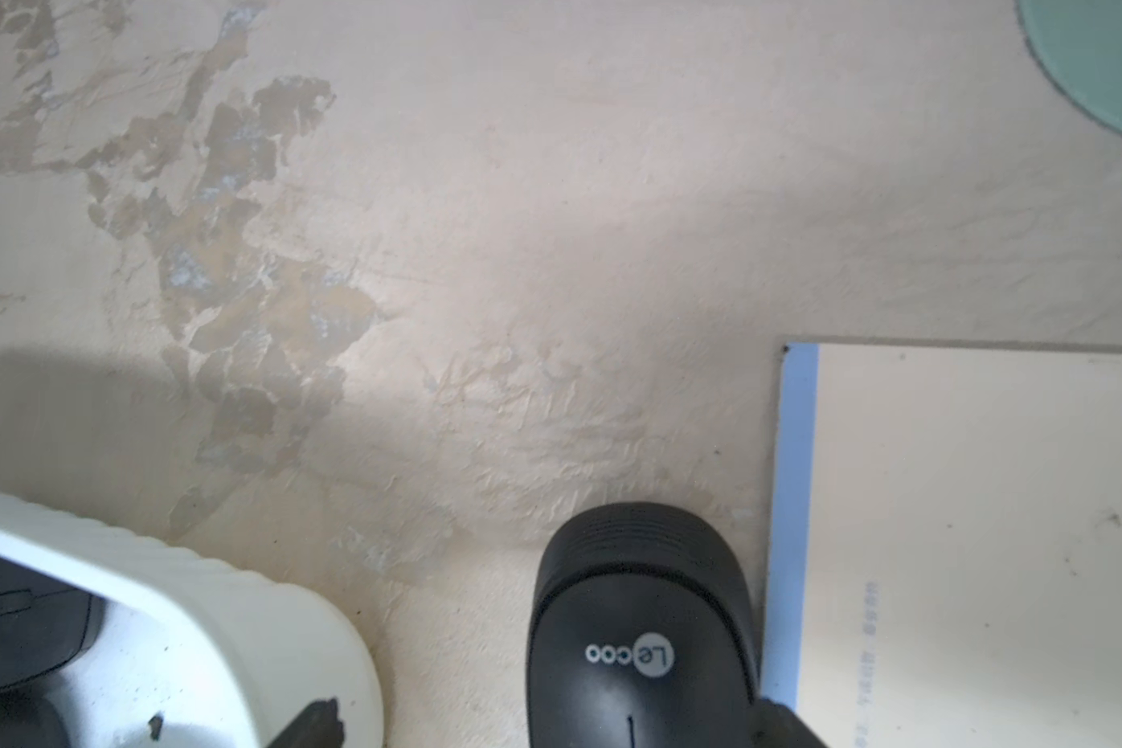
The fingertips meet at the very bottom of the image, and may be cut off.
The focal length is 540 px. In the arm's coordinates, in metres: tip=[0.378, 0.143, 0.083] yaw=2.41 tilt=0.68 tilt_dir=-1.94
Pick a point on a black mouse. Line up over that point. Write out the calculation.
Black mouse: at (643, 705)
Going straight down, the gripper lands at: (592, 682)
Offset right in the image ≈ 0.013 m
Offset up in the image ≈ -0.004 m
Image right, in the arm's axes = (cos(yaw), sin(yaw)) = (cos(2.41), sin(2.41)) = (-0.744, 0.668)
Image up, in the arm's axes = (-sin(yaw), cos(yaw)) = (-0.668, -0.744)
Move = offset right × image right + offset up × image up = 0.013 × (-0.744, 0.668) + (-0.004) × (-0.668, -0.744) = (-0.007, 0.012) m
New position = tip + move = (0.378, 0.143) + (-0.007, 0.012) = (0.371, 0.155) m
Distance to move = √((-0.007)² + 0.012²) = 0.014 m
Lined up before the move (within 0.02 m)? 0.014 < 0.02, so yes
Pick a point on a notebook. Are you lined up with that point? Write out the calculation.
Notebook: at (1035, 539)
Going straight down, the gripper lands at: (592, 682)
Offset right in the image ≈ 0.104 m
Offset up in the image ≈ 0.033 m
Image right, in the arm's axes = (cos(yaw), sin(yaw)) = (cos(2.41), sin(2.41)) = (-0.744, 0.668)
Image up, in the arm's axes = (-sin(yaw), cos(yaw)) = (-0.668, -0.744)
Move = offset right × image right + offset up × image up = 0.104 × (-0.744, 0.668) + 0.033 × (-0.668, -0.744) = (-0.099, 0.045) m
New position = tip + move = (0.378, 0.143) + (-0.099, 0.045) = (0.279, 0.188) m
Distance to move = √((-0.099)² + 0.045²) = 0.109 m
Lined up (within 0.02 m)? 0.109 ≥ 0.02, so no
